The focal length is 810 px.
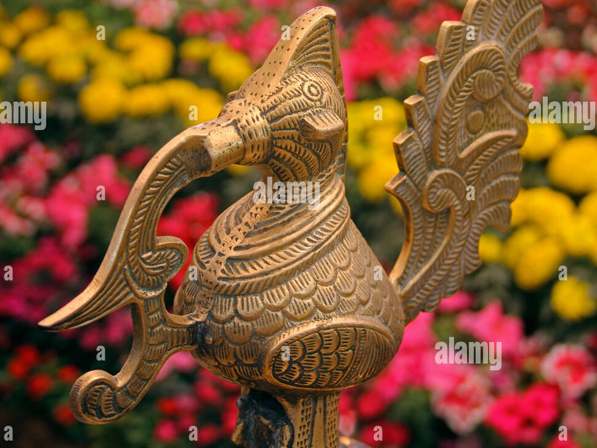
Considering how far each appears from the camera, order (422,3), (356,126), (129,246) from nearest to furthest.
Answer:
(129,246), (356,126), (422,3)

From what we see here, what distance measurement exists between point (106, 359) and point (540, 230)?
4.84ft

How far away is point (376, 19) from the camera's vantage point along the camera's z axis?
345 centimetres

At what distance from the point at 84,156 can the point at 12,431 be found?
99 centimetres

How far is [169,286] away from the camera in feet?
8.89

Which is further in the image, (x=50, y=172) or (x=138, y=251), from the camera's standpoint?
(x=50, y=172)

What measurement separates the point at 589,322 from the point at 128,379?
1591 mm

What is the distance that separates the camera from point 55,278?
2.72 metres

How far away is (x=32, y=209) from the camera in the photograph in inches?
108

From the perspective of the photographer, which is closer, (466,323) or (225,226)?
(225,226)

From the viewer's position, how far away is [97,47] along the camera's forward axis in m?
3.09

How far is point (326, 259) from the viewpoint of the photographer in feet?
4.67

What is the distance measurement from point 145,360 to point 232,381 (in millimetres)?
204

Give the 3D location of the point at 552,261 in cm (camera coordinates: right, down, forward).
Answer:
(76, 11, 244)

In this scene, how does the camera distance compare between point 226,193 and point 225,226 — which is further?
point 226,193

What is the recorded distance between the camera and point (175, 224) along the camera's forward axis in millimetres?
2660

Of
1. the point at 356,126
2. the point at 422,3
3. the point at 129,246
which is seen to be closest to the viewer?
the point at 129,246

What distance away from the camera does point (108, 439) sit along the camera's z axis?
2610mm

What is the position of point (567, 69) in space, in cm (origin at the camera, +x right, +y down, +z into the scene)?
(98, -56, 297)

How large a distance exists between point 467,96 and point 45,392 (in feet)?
5.87

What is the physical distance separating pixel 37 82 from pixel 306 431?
200 cm

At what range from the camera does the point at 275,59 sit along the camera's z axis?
141cm

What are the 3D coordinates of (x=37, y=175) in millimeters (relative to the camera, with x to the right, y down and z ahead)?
(-913, -168, 2826)
